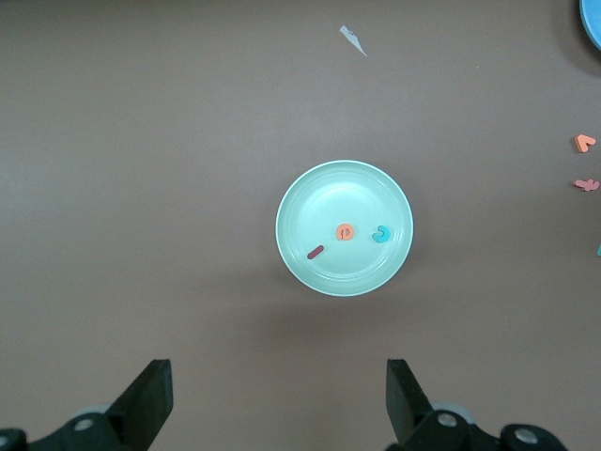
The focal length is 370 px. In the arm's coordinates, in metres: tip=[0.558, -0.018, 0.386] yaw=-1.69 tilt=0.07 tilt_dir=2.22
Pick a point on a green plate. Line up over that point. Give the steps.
Green plate: pixel (345, 192)
Spot straight below the gripper: (310, 235)
Error right in the image ≈ 0.052 m
Error up in the image ≈ 0.064 m
Image right, in the arm's axes = (cos(yaw), sin(yaw)) = (cos(-1.69), sin(-1.69)) = (-0.119, -0.993)
Image up, in the arm's axes = (-sin(yaw), cos(yaw)) = (0.993, -0.119)
Move = error right × image right + error up × image up = 0.052 × (-0.119, -0.993) + 0.064 × (0.993, -0.119) = (0.057, -0.059) m
New position = tip + move = (0.558, -0.018) + (0.057, -0.059) = (0.615, -0.077) m
Length of the move = √(0.057² + (-0.059)²) = 0.082 m
Lined up to begin with (within 0.02 m)? 0.082 ≥ 0.02, so no
